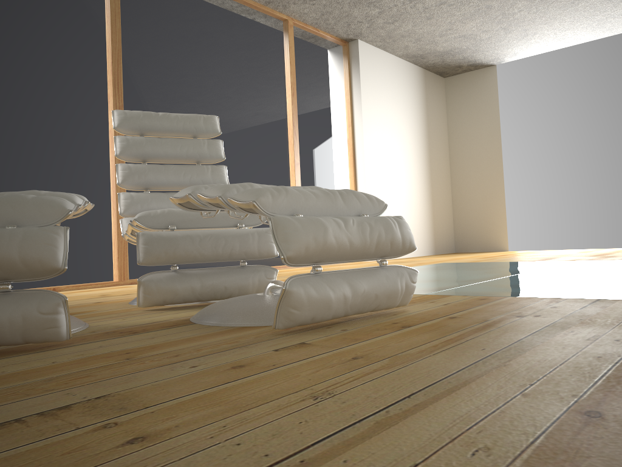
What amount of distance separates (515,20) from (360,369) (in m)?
5.63

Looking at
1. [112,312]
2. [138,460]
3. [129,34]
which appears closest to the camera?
[138,460]

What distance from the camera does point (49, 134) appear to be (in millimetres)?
3418

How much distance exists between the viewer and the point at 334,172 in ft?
18.7

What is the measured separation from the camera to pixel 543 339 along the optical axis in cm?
114

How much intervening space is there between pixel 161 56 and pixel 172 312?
8.98 ft

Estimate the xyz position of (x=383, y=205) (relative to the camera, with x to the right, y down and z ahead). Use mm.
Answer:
(241, -40, 1785)

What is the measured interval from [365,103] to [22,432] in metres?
5.58

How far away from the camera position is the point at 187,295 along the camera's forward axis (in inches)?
82.0

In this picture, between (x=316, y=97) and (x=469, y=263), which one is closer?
(x=469, y=263)

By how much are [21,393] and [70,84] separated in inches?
122

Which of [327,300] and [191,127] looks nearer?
[327,300]

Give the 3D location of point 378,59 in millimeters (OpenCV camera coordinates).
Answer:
(786, -1831, 6245)

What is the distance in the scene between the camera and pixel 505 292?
2099 millimetres

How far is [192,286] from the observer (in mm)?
2086

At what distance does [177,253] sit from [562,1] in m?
4.88

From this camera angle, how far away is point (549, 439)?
0.59m

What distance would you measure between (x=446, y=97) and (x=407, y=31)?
6.47ft

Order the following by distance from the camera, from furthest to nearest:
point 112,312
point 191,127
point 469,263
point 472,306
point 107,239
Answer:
point 469,263, point 107,239, point 191,127, point 112,312, point 472,306

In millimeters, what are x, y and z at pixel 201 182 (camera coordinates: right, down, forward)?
(-566, -183, 2794)

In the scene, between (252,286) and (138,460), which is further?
(252,286)

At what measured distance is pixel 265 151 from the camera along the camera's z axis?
4919mm

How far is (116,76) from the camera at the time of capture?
379 cm
